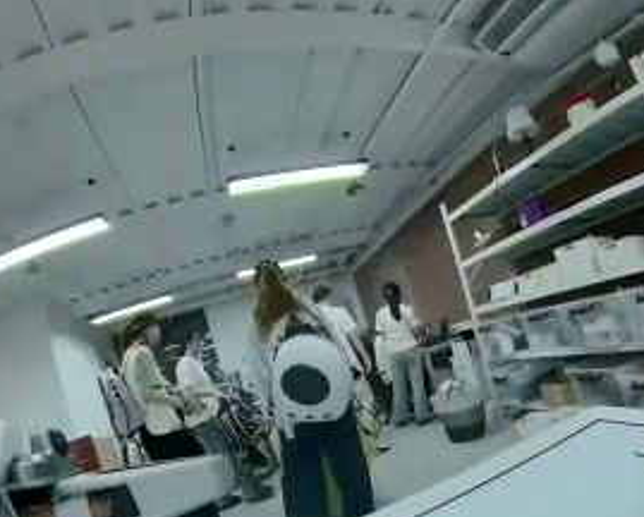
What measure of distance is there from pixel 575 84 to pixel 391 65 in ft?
4.656

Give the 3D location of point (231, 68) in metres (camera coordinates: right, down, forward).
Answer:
(-0.622, -1.280, 2.492)

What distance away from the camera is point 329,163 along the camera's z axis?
3.311 metres

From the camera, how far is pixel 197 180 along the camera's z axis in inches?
143.16

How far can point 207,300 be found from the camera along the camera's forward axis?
18.694 feet

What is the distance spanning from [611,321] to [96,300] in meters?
6.206

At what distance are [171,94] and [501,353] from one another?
3099mm

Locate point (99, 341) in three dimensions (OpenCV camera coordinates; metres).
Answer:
(-3.672, 1.116, 5.603)

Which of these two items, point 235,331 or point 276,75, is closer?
point 276,75

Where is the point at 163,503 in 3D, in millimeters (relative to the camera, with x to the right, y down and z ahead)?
(-105, 140, 184)

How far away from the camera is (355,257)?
6051mm

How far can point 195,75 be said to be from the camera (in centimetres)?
243.9

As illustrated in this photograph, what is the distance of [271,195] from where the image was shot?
434.9cm

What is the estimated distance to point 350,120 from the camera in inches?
134.29

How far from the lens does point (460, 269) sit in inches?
122.53

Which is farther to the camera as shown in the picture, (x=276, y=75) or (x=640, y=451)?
(x=276, y=75)

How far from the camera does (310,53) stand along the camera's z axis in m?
2.538

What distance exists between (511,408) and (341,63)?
305.4 cm

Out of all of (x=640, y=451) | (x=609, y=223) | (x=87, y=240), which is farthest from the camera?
(x=87, y=240)

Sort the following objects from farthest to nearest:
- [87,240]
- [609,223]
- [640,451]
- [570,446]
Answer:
[87,240] → [609,223] → [570,446] → [640,451]

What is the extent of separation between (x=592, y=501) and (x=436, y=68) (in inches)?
127.06

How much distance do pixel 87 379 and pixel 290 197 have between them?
3.862 metres
